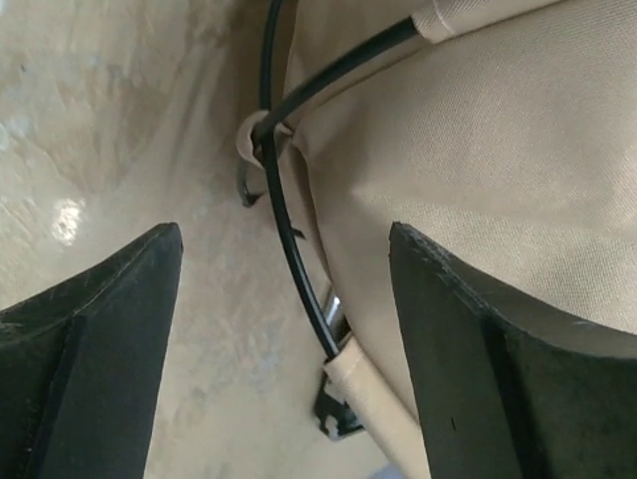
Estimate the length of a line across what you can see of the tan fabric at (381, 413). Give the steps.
Actual size ≈ 1.7 cm
Edge pixels: (365, 426), (399, 401)
Size in pixels = √((399 - 365)² + (426 - 401)²) = 42 px
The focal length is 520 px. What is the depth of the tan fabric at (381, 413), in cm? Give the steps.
Depth = focal length × actual size / size in pixels = 520 × 1.7 / 42 = 21.0 cm
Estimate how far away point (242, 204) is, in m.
0.39
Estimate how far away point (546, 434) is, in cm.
6.2
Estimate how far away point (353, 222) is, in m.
0.20
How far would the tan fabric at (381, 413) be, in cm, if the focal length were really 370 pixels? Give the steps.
Depth = focal length × actual size / size in pixels = 370 × 1.7 / 42 = 15.0 cm
